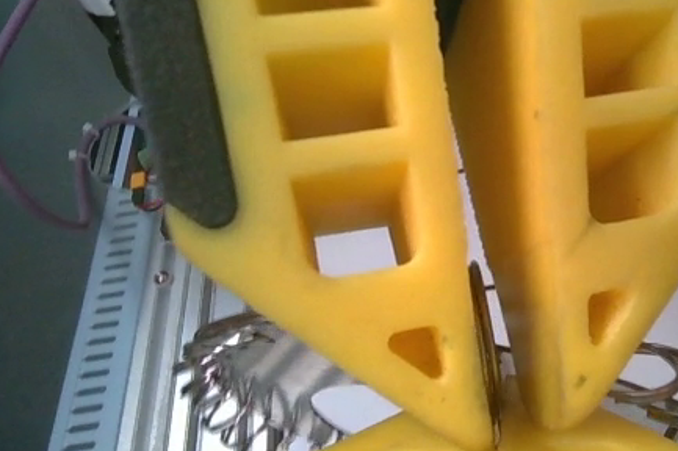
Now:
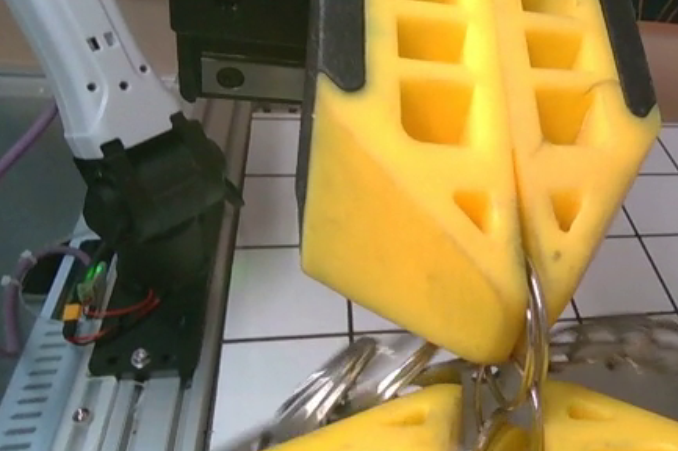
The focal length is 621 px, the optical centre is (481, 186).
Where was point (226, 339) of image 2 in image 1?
hidden
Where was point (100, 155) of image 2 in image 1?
[109, 7]
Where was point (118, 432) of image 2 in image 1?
[198, 292]
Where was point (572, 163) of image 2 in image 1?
moved
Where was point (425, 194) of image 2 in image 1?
moved
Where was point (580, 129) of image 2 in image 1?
moved
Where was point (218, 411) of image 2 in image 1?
hidden
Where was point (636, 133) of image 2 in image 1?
moved
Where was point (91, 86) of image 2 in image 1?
out of view
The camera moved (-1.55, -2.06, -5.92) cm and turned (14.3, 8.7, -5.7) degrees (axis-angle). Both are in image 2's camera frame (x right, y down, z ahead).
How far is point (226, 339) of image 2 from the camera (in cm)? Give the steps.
Match in image 1: hidden, so can't triangulate
Estimated depth ≈ 48.0 cm
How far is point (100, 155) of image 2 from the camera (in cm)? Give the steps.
Match in image 1: (109, 7)
Lens distortion: small
With the camera's turn undone = (109, 7) rotated by (-14.3, -8.7, 5.7) degrees = (4, 114)
Disparity in x = 4 − 100 = -96 px
Pixels from centre = 4 − 481 = -477 px
Depth = (focal length × move right − pixels from centre × move ahead) ÷ disparity = (621 × (-1.55) − (-477) × (-5.92)) ÷ (-96) = (-962.55 − 2823.84) ÷ (-96) = -3786.39 ÷ (-96) = 39.4 cm
